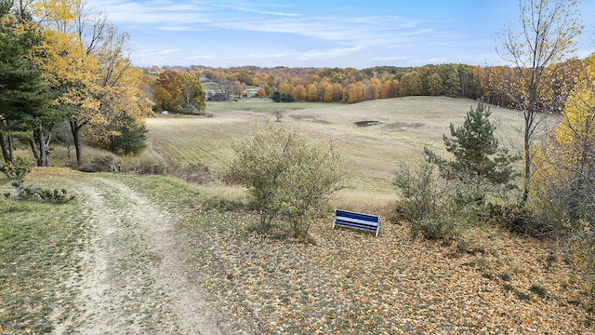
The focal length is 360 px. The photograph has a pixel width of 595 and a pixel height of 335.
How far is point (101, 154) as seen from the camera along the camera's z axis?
33.8 meters

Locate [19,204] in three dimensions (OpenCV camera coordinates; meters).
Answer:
(-11.94, 1.58, 15.41)

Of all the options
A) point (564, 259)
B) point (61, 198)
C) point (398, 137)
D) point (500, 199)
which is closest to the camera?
point (564, 259)

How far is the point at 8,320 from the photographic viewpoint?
8320mm

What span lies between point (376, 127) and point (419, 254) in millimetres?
55529

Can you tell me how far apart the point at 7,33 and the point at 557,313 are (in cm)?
2605

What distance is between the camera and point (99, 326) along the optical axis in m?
8.35

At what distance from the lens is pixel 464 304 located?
1004 cm

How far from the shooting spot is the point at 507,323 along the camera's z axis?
30.4ft

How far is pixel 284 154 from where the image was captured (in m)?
13.8

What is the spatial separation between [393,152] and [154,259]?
127ft

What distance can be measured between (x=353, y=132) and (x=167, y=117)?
39.7 m

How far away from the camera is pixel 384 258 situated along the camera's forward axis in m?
13.1

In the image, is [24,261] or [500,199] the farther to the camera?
[500,199]

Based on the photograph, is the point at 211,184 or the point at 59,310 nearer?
the point at 59,310

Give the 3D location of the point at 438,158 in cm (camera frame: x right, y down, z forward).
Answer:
(1025, -64, 2616)

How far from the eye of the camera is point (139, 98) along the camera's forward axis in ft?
126

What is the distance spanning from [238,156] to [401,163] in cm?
777

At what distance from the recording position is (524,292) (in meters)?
11.1

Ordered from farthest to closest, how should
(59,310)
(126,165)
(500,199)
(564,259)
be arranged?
(126,165), (500,199), (564,259), (59,310)

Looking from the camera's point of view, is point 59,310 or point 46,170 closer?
point 59,310

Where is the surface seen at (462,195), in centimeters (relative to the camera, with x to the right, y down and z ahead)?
(706, 121, 1537)

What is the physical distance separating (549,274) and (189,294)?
40.0 feet
